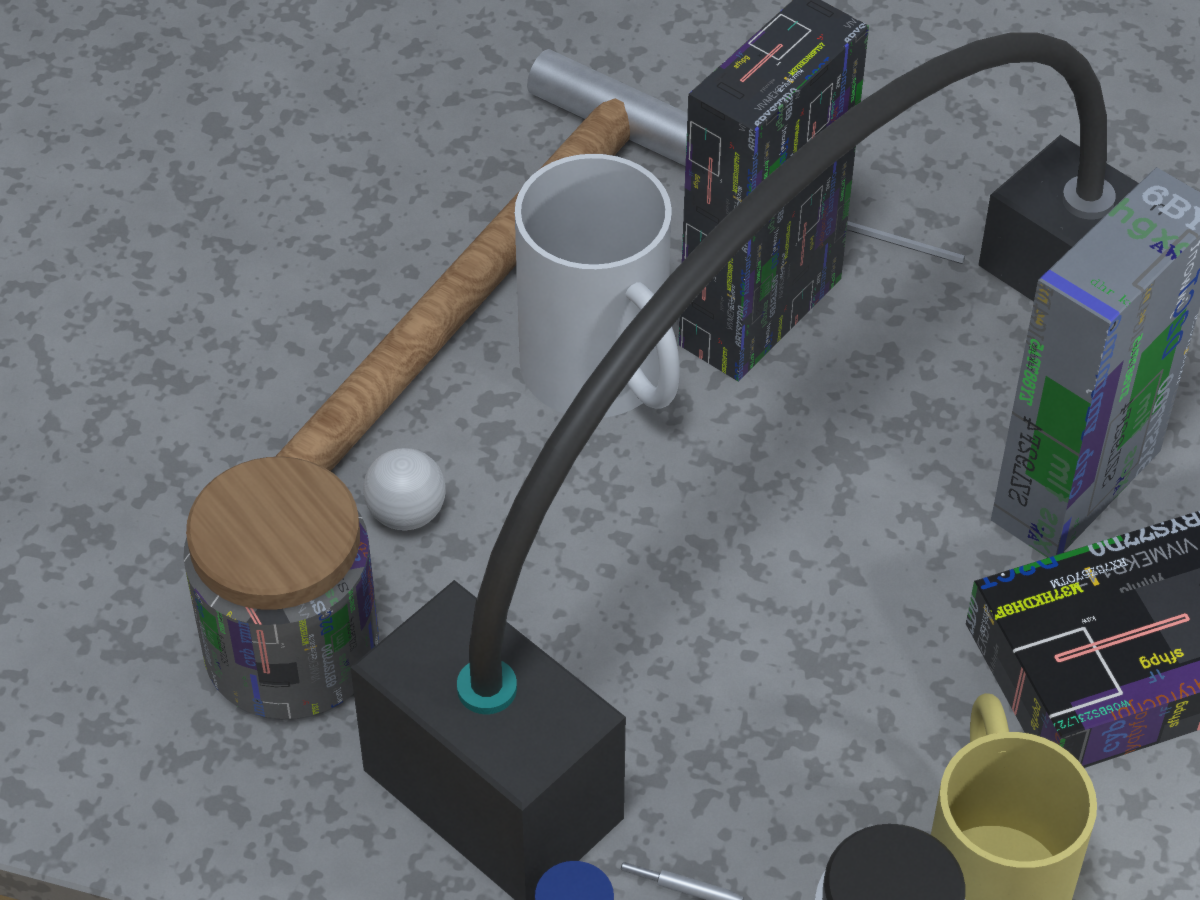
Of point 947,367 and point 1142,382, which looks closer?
point 1142,382

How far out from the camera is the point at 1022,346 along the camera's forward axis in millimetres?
1389

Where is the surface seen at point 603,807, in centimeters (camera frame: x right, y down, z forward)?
(0.2, 15.7, 118.9)

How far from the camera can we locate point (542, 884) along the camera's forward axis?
1116 millimetres

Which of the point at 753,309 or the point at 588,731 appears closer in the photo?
the point at 588,731

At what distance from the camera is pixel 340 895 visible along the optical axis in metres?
1.19

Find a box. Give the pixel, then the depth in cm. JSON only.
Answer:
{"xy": [741, 150], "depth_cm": 124.7}

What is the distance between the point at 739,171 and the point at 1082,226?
0.679 feet

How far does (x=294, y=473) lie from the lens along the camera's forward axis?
1.21 metres

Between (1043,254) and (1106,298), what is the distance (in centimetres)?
20.7

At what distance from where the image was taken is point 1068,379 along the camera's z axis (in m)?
1.21

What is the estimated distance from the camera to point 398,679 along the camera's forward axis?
1157 millimetres

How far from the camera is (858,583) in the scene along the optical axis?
1298 mm

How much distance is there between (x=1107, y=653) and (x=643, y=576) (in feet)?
0.73

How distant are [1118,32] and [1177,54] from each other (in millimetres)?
36

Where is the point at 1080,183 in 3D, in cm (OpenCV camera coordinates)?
(24.3, -13.5, 136.4)

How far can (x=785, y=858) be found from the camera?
1.21 metres
